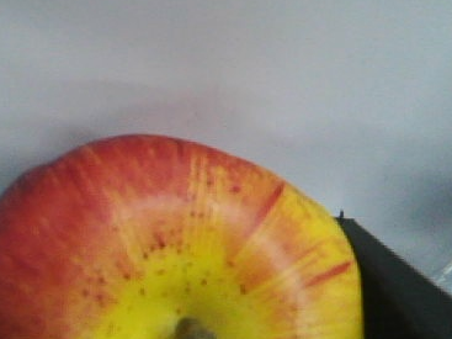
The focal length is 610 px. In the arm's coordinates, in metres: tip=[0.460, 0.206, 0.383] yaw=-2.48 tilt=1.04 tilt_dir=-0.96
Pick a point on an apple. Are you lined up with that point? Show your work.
Apple: at (169, 287)
Spot straight below the gripper: (168, 260)
Error right in the picture ≈ -0.002 m
Error up in the picture ≈ -0.015 m
Picture right, in the arm's axes = (cos(yaw), sin(yaw)) = (cos(-2.48), sin(-2.48)) = (-0.789, -0.614)
Picture up, in the arm's axes = (-sin(yaw), cos(yaw)) = (0.614, -0.789)
Move = error right * picture right + error up * picture up = -0.002 * (-0.789, -0.614) + (-0.015) * (0.614, -0.789) = (-0.008, 0.013) m
Goal = tip + move = (0.460, 0.206) + (-0.008, 0.013) = (0.452, 0.219) m
Length of the move = sqrt((-0.008)^2 + 0.013^2) = 0.015 m
Lined up (within 0.02 m)? 0.015 < 0.02, so yes
